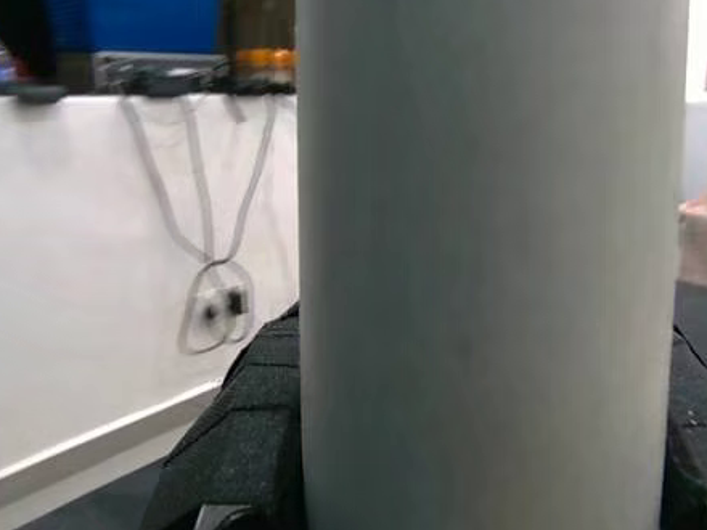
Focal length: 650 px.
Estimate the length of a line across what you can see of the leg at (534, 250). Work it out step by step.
Physical span: about 3.5 cm
Edge pixels: (301, 250), (675, 250)
Span in the image = 675 - 301 = 374 px
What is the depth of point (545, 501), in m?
0.057
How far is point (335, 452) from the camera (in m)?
0.061
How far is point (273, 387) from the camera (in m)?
0.072
